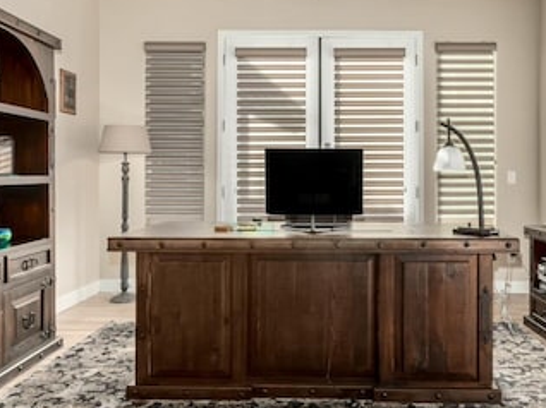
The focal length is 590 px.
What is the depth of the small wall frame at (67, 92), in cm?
514.6
